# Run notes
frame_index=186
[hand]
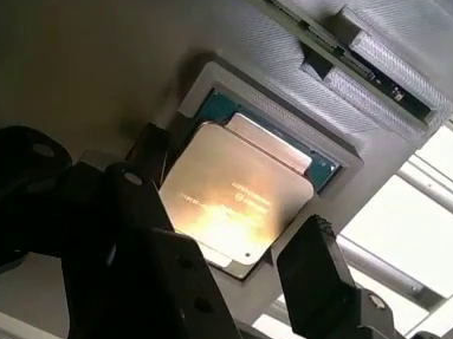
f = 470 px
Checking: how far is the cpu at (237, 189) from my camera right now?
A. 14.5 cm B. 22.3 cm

A

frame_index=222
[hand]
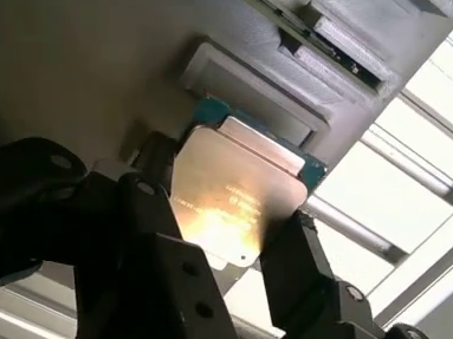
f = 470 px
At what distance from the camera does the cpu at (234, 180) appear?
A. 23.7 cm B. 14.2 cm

B

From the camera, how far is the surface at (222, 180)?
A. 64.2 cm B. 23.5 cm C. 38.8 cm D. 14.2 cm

D

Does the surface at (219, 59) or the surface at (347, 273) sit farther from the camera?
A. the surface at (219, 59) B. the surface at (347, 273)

B

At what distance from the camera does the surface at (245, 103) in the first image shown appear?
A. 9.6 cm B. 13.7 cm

B

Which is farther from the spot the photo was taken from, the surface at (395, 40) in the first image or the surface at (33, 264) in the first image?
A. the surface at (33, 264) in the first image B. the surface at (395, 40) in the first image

A

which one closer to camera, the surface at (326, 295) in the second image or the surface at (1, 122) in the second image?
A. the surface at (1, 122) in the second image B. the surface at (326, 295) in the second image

B

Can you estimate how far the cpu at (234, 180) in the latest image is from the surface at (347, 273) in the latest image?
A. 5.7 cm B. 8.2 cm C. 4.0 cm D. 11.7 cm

D

